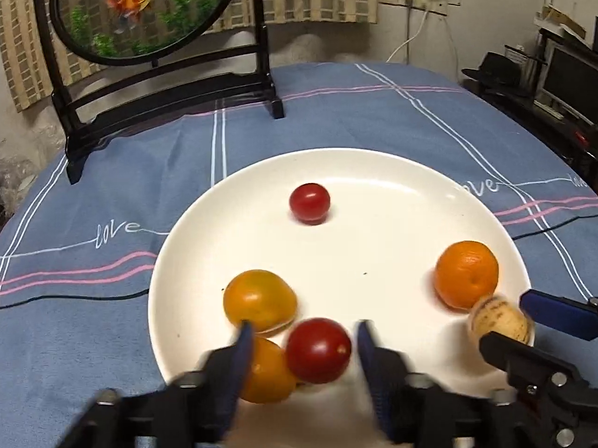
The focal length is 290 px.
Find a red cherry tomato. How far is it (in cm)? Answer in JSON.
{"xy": [309, 200], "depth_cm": 21.3}
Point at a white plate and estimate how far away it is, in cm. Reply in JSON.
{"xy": [367, 263], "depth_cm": 20.5}
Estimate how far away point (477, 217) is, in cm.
20.1
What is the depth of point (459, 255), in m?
0.16
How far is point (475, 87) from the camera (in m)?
1.01
